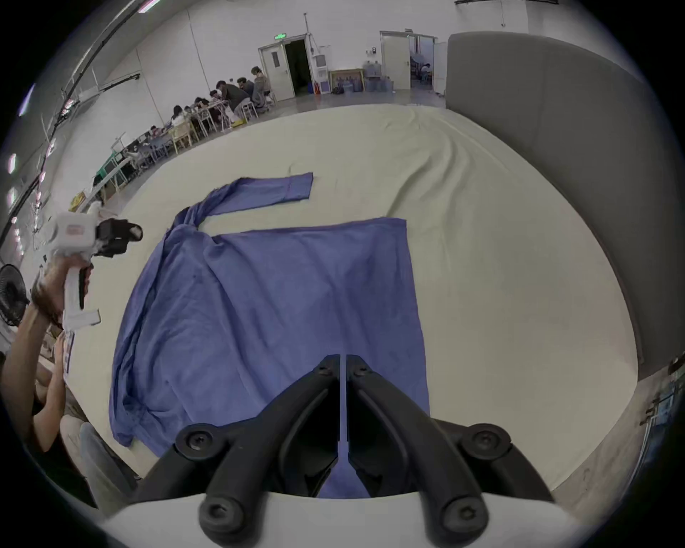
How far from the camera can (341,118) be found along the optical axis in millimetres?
694

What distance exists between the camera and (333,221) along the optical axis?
317mm

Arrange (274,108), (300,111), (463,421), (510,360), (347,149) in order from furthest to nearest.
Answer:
1. (274,108)
2. (300,111)
3. (347,149)
4. (510,360)
5. (463,421)

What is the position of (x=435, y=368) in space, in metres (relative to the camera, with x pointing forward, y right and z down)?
(0.182, 0.097, 0.098)

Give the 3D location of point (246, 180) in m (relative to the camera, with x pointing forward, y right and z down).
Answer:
(0.424, -0.232, -0.227)

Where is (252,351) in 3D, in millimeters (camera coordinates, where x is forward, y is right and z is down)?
(209, -104, 89)

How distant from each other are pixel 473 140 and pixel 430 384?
745 millimetres

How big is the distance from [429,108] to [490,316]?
3.678 ft

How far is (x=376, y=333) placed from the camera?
212 millimetres

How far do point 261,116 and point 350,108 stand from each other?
4.487m

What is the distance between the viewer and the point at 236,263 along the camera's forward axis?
0.930ft

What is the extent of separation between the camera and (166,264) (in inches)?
11.93

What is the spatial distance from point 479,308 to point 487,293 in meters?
0.027

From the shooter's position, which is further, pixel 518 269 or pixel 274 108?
pixel 274 108

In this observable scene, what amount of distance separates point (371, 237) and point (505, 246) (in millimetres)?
219

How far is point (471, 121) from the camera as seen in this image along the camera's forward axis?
2.136 ft

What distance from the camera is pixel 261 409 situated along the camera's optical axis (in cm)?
17.4

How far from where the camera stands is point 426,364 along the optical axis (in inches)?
7.35

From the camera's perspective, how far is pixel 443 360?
186 mm

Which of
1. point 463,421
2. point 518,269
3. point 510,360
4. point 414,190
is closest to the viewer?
point 463,421

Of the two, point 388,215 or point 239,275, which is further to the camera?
point 388,215

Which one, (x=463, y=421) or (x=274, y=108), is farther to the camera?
(x=274, y=108)

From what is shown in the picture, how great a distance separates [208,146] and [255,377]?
4.103 ft
